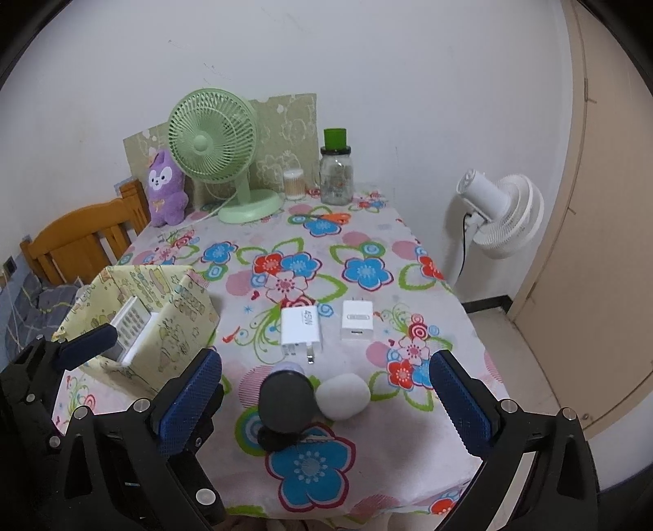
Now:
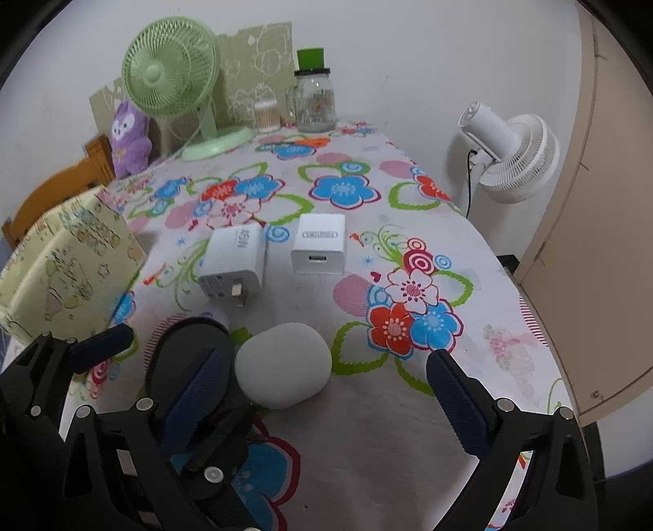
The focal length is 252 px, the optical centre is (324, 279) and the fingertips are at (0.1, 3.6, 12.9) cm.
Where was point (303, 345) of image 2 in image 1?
[354, 385]
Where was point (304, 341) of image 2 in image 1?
[355, 383]
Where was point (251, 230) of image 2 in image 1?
[311, 311]
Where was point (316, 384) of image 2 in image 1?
[361, 407]
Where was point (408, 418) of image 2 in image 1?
[412, 423]
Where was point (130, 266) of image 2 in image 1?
[210, 327]
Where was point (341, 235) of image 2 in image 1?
[371, 318]
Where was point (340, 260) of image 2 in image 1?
[370, 333]
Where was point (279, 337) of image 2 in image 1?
[341, 381]
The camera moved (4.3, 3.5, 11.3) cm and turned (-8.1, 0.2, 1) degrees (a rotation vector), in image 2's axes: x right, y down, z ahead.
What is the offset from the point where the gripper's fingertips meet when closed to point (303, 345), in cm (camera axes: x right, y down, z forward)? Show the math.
Same point in image 1: (354, 385)
Lens distortion: too large to triangulate
Estimated depth ≈ 13.6 cm
Right of the camera = (x - centre x) · depth / focal length = (303 - 324) · 13.6 / 252 = -1.1 cm
Down from the camera = (y - centre y) · depth / focal length = (345 - 279) · 13.6 / 252 = 3.6 cm
Offset = (right, down, depth) - fingertips = (-1.1, 3.6, 13.6) - (0.1, 3.6, 12.9) = (-1.2, 0.0, 0.7) cm
Would the fingertips close on that exact spot? maybe
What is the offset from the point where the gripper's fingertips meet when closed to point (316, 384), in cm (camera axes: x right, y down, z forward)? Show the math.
Same point in image 1: (361, 407)
Lens distortion: too large to triangulate
Estimated depth ≈ 12.6 cm
Right of the camera ≈ -0.4 cm
Down from the camera ≈ 5.6 cm
Offset = (right, down, depth) - fingertips = (-0.4, 5.6, 12.6) - (0.1, 3.6, 12.9) = (-0.5, 2.0, -0.3) cm
Would the fingertips close on that exact spot? maybe
